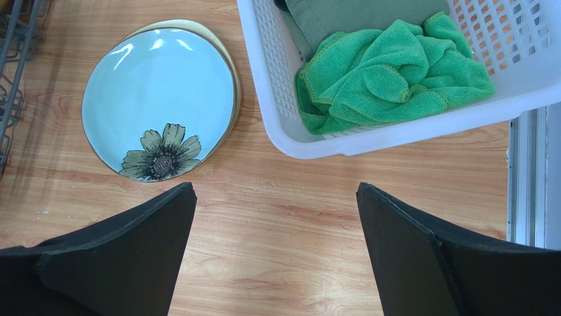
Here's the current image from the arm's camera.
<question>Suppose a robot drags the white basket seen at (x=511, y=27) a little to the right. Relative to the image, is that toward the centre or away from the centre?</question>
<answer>away from the centre</answer>
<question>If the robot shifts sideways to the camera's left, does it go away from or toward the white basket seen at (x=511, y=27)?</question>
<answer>away from</answer>
